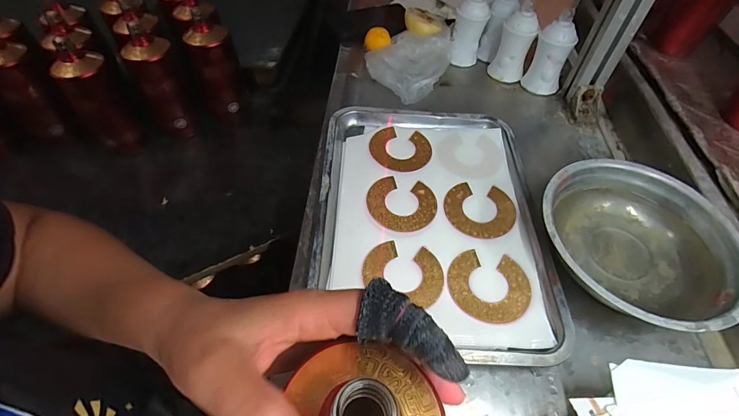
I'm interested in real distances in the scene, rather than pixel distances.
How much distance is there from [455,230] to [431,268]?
0.061m

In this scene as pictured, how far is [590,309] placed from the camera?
0.386 metres

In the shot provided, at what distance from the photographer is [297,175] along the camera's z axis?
0.689 meters

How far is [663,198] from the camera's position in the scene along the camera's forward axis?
0.432 metres

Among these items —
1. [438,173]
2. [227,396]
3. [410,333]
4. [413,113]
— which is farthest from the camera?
[413,113]

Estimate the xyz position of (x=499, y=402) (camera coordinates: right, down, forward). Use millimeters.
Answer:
(115, 172, 330)

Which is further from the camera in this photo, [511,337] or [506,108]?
[506,108]

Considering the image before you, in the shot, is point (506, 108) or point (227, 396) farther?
point (506, 108)

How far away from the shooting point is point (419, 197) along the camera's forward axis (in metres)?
0.460

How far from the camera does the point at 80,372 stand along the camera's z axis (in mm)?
227

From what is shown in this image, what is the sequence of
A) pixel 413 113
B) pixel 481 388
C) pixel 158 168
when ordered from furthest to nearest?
pixel 158 168, pixel 413 113, pixel 481 388

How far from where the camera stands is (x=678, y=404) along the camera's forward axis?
278 millimetres

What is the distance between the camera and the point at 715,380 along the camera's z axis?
0.939ft

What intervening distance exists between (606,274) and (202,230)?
1.897 ft

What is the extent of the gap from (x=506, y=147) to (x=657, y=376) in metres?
0.306

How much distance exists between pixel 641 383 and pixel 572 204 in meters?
0.216

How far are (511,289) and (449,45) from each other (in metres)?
0.422

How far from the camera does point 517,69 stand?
61.2cm

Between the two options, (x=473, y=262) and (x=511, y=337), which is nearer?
(x=511, y=337)

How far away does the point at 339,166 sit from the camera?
47.6 centimetres

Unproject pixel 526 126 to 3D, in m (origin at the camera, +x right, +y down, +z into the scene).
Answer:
(0.242, -0.126, 0.573)

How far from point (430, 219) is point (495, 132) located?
0.175m

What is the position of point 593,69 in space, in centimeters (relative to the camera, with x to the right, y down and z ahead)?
(33.2, -20.4, 54.8)
